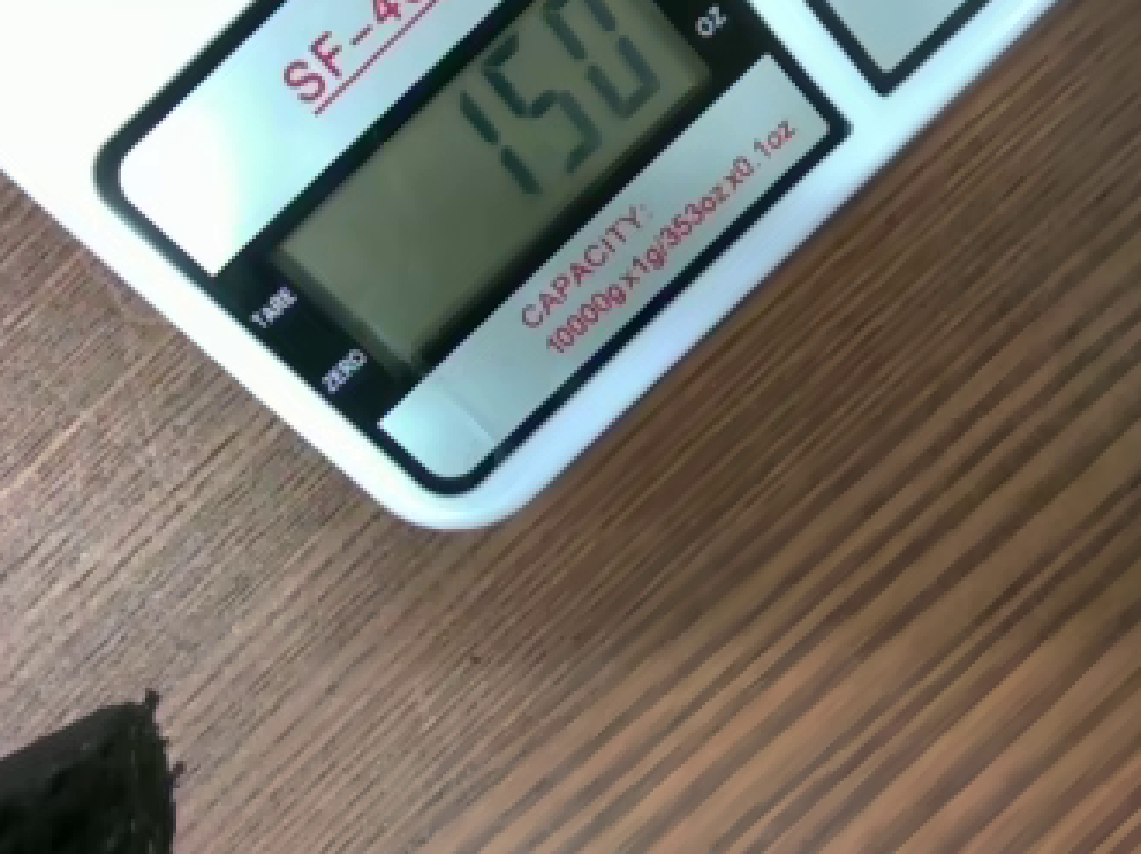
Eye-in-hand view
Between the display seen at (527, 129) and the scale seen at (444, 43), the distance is 0.5 inches.
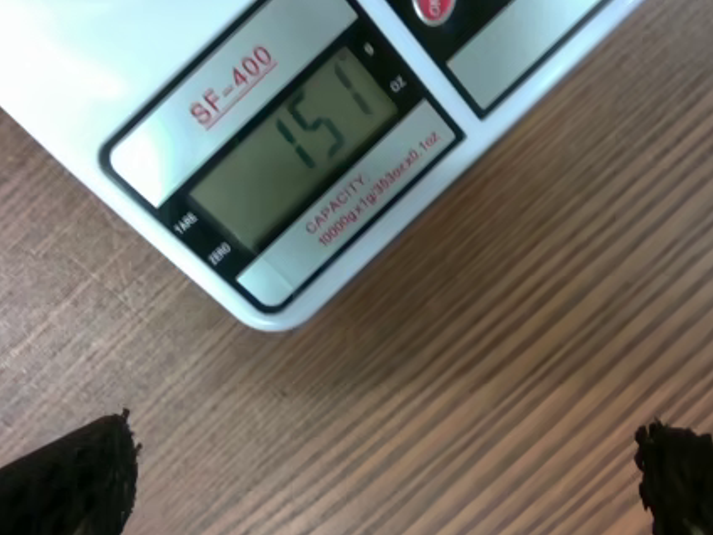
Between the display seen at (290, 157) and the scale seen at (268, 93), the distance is 0.6 inches.
